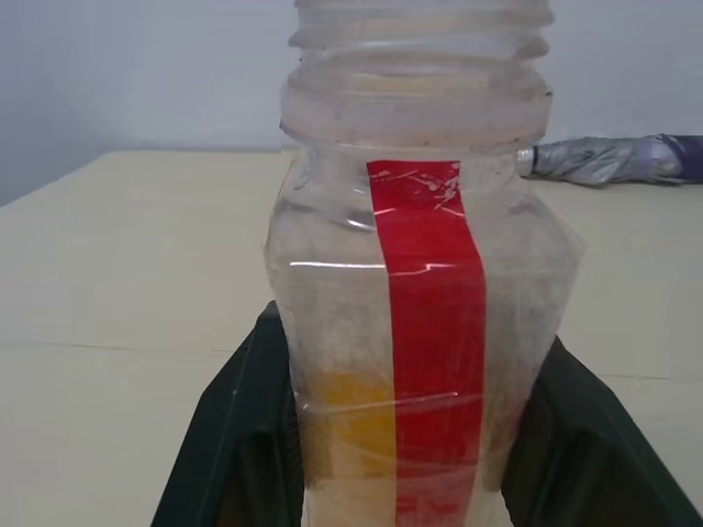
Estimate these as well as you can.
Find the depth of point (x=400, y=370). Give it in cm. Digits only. 6.0
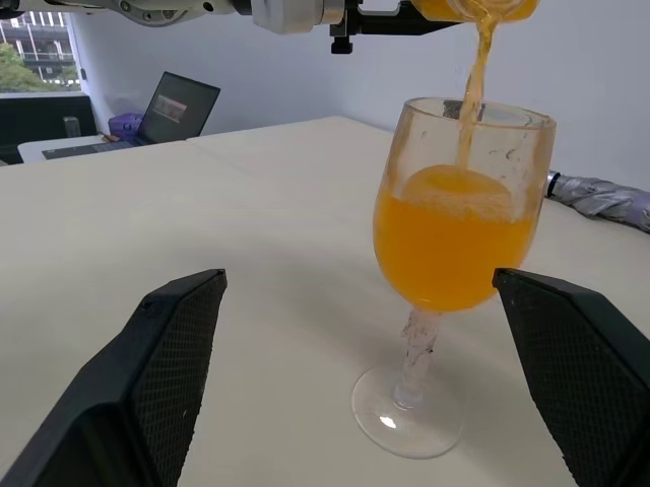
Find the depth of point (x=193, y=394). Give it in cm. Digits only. 7.9
